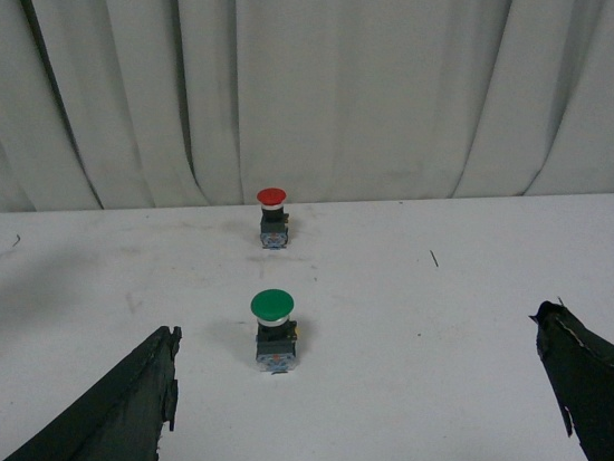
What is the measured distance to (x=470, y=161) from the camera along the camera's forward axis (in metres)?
0.661

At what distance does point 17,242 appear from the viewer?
0.633 m

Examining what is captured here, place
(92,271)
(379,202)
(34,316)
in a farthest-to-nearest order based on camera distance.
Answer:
(379,202) > (92,271) > (34,316)

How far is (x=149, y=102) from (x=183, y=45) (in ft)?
0.294

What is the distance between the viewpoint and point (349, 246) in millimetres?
606

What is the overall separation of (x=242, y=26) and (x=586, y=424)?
0.550m

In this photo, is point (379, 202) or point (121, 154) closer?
point (121, 154)

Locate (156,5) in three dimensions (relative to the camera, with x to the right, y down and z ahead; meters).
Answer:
(-0.179, -0.269, 0.523)

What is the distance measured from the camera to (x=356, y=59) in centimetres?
57.0

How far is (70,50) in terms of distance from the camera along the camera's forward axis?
21.79 inches

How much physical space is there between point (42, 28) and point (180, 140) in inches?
8.17

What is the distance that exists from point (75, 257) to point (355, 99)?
436 mm

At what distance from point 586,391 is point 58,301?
1.836 feet

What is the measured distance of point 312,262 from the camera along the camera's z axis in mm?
575

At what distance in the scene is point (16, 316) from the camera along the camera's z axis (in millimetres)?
501

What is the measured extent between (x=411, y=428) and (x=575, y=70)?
51.6cm

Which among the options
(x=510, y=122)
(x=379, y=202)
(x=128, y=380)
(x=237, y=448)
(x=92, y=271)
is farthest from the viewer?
(x=379, y=202)

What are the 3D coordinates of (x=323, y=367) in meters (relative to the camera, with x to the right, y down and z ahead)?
(0.016, 0.132, 0.428)

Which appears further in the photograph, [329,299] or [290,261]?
[290,261]

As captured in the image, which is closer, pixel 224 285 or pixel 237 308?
pixel 237 308

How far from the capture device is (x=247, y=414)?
387 millimetres

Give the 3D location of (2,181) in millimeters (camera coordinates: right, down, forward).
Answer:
(-468, -76, 674)

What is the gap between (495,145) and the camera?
64.5 cm
